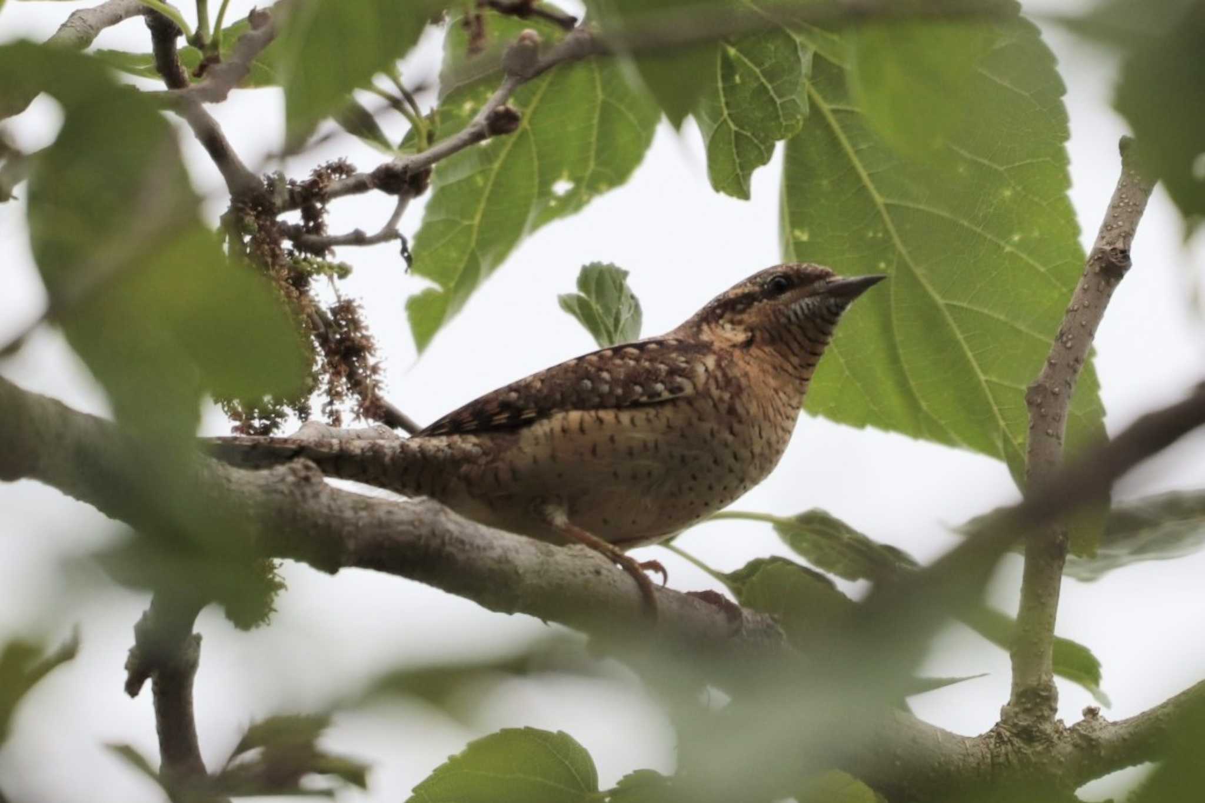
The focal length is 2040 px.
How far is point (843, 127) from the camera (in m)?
0.44
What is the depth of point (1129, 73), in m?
0.21
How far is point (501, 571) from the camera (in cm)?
33.2
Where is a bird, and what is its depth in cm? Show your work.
Location: (615, 427)
Endpoints: (219, 456), (880, 278)
Apparent span = sqrt((880 - 219)^2 + (456 - 278)^2) = 685 px
Physical span: about 16.0 cm
Depth = focal length * physical span / apparent span = 2040 * 16.0 / 685 = 47.6 cm
